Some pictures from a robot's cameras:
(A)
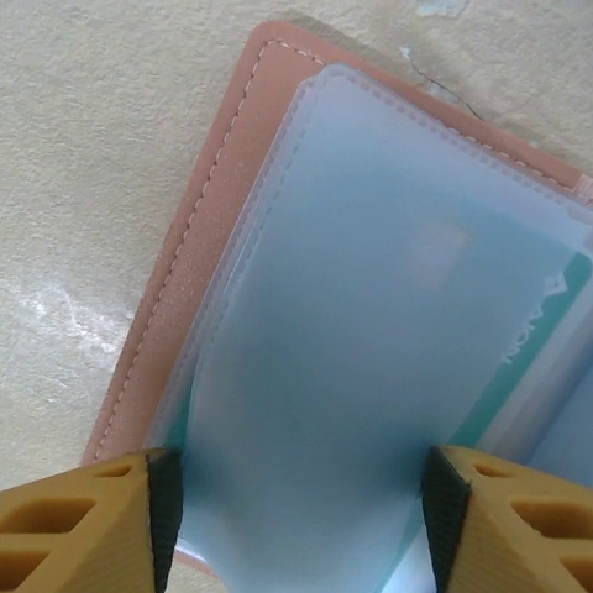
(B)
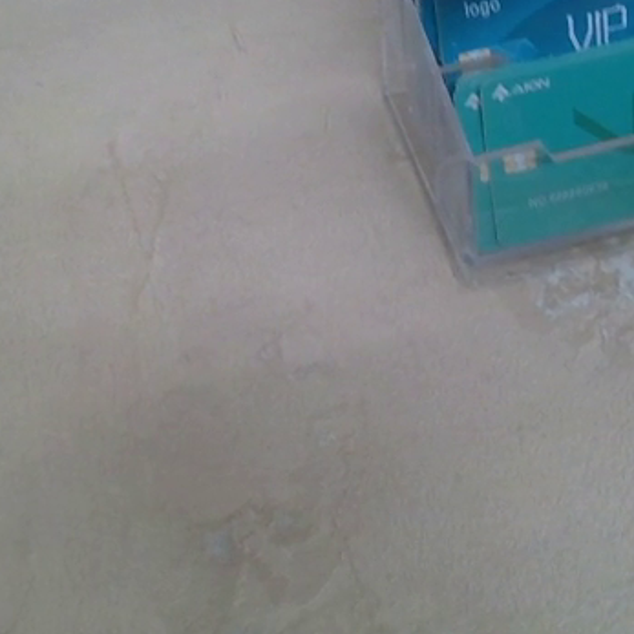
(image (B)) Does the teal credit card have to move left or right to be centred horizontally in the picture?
left
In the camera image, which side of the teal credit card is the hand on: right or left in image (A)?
left
